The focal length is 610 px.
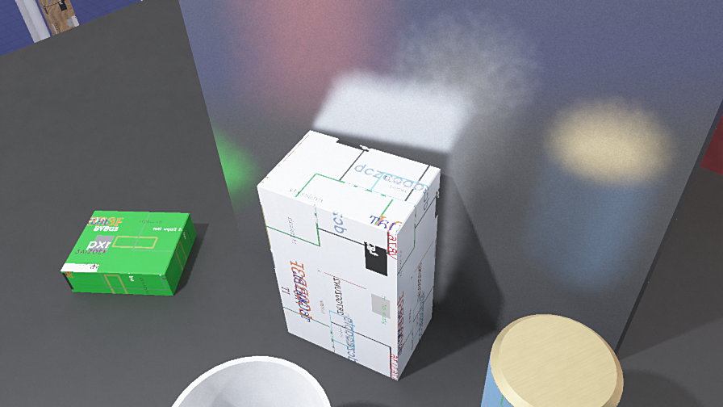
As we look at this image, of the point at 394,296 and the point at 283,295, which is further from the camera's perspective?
the point at 283,295

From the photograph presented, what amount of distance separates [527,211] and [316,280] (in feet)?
0.472

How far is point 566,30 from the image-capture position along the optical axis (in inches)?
11.64

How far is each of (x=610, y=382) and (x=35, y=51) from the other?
2.713ft

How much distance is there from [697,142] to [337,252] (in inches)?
8.07

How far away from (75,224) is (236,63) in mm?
281

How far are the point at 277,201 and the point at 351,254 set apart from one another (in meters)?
0.055

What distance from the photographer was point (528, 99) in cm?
32.9

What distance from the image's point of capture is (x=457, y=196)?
396mm

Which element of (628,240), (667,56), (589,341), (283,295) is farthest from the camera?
(283,295)

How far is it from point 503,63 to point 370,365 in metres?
0.240

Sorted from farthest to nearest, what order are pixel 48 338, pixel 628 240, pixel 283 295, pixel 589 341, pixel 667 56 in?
pixel 48 338, pixel 283 295, pixel 628 240, pixel 589 341, pixel 667 56

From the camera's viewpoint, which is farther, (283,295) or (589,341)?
(283,295)

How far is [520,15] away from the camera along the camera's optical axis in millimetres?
300

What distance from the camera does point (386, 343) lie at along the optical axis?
0.416 metres

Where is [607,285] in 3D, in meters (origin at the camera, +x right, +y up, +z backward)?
(0.159, -0.053, -0.394)

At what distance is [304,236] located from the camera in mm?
381

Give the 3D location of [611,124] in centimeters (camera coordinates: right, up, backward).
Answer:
(13.1, 4.1, -31.9)

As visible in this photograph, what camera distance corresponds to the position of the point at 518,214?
0.385 m

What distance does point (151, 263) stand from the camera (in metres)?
0.497

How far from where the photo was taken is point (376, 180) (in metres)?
0.369

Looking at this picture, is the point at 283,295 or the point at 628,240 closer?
the point at 628,240

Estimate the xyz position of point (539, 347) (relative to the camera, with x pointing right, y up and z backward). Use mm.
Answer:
(93, -75, -317)
